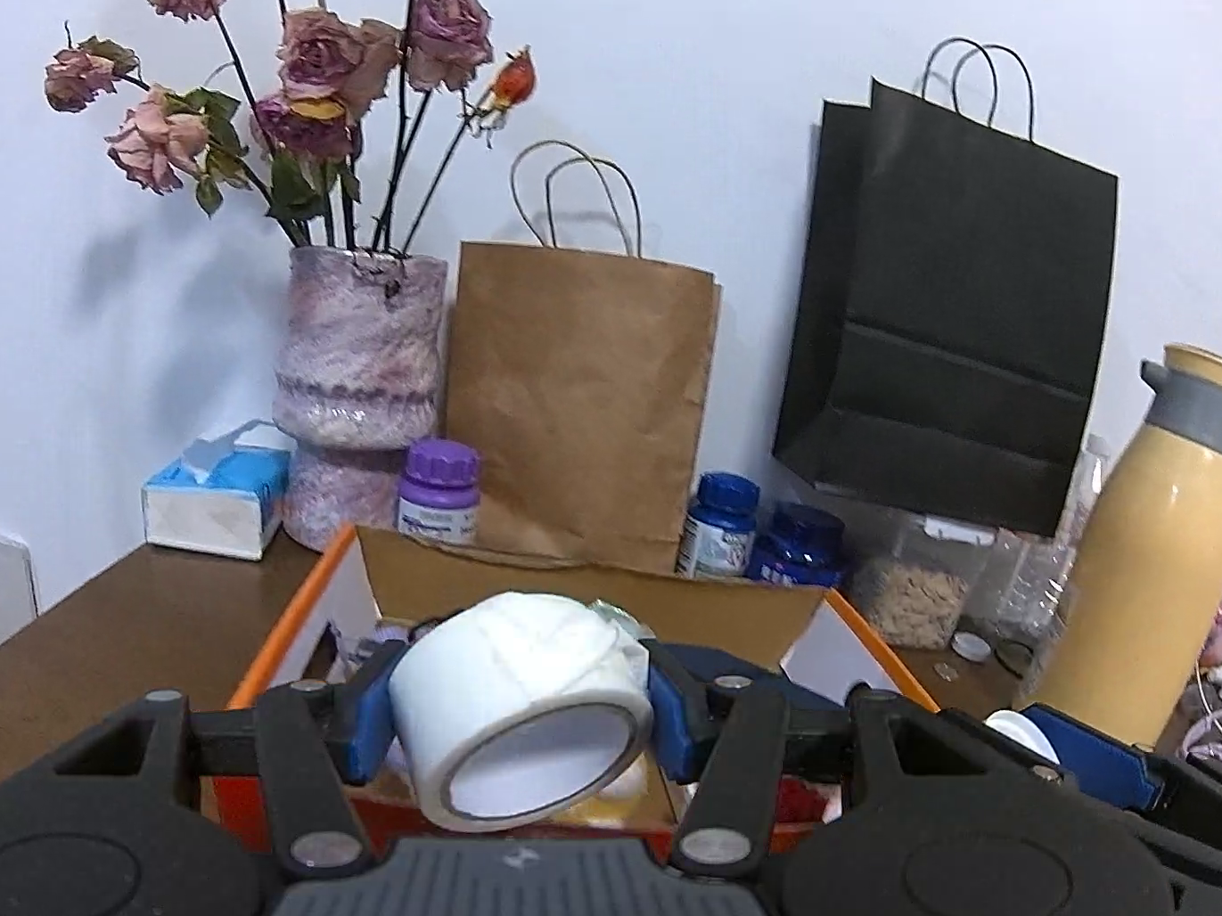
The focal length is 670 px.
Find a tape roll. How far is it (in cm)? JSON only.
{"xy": [520, 707], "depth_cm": 10.6}
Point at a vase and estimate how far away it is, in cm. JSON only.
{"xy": [356, 372], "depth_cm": 46.2}
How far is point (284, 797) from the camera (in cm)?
6.8
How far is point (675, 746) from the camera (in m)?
0.10
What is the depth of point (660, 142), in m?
0.51
